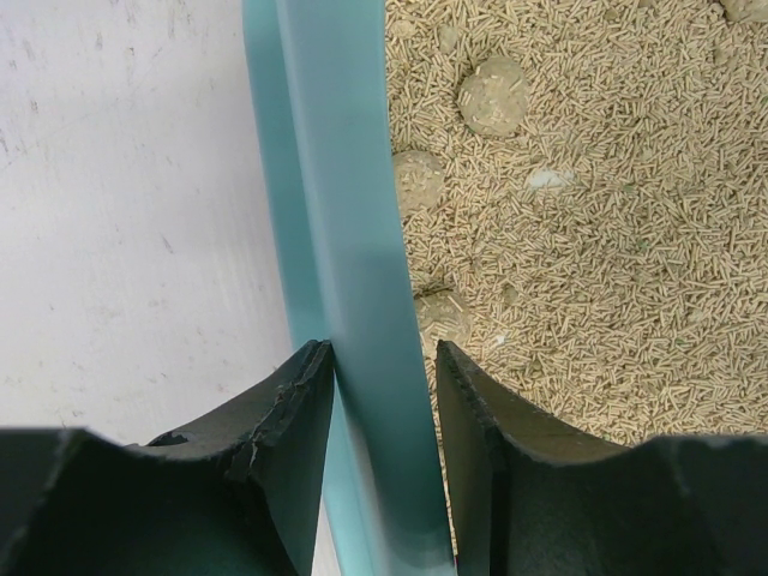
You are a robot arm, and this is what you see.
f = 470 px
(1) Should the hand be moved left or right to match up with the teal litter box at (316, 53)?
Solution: Left.
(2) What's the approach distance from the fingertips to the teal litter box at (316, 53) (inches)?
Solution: About 0.5 in.
